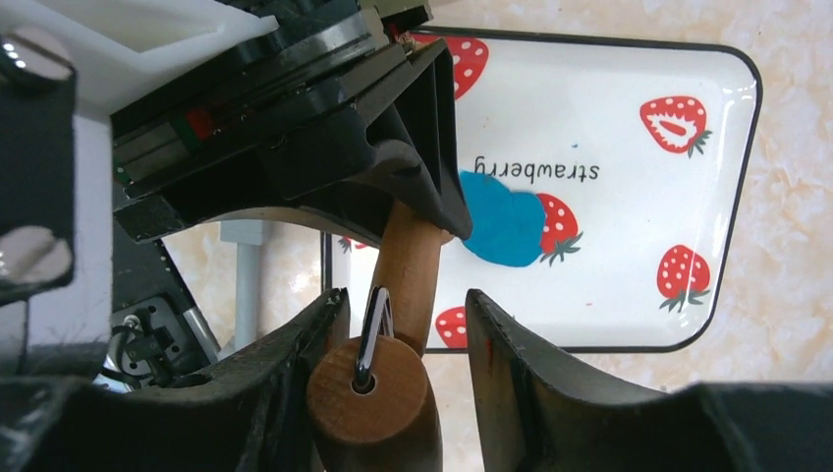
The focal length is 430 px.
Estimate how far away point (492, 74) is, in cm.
33.8
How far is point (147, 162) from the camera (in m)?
0.091
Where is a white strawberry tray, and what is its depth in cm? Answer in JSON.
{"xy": [629, 247], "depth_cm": 38.2}
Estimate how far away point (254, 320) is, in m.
0.363
